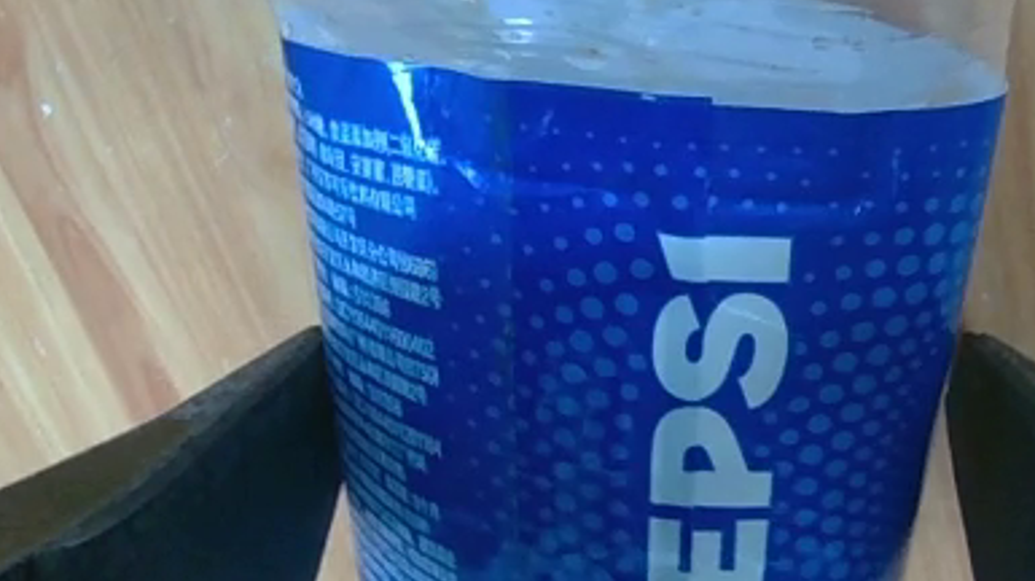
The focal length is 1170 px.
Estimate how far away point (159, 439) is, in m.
0.10
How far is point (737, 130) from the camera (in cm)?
9.8
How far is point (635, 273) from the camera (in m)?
0.10
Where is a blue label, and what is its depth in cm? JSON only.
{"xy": [643, 278], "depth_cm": 10.0}
